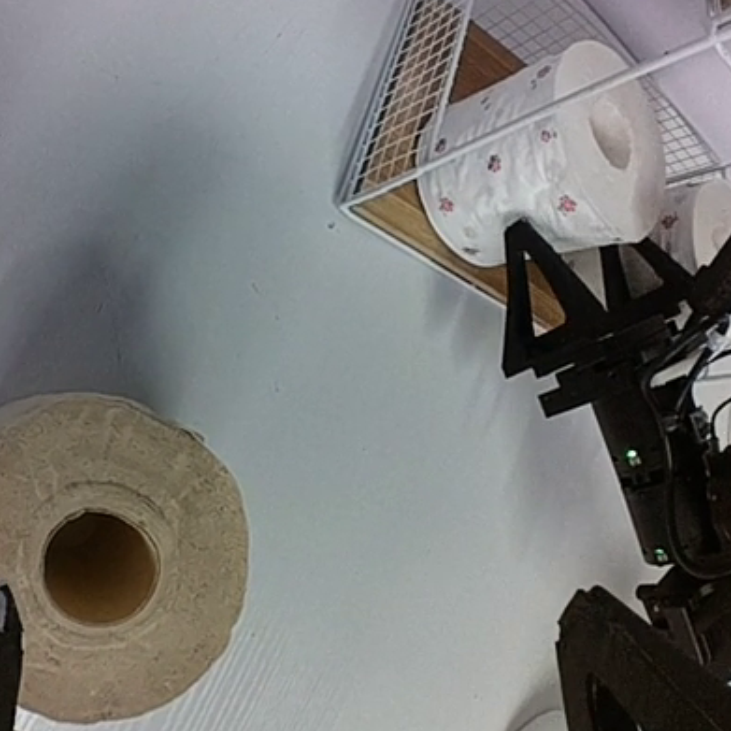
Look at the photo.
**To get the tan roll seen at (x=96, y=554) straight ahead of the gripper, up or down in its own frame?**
Down

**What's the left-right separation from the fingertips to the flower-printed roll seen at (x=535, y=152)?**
Right 12.0 centimetres

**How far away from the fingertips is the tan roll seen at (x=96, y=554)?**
14.1 centimetres

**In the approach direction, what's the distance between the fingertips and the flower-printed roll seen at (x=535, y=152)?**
23.7 centimetres

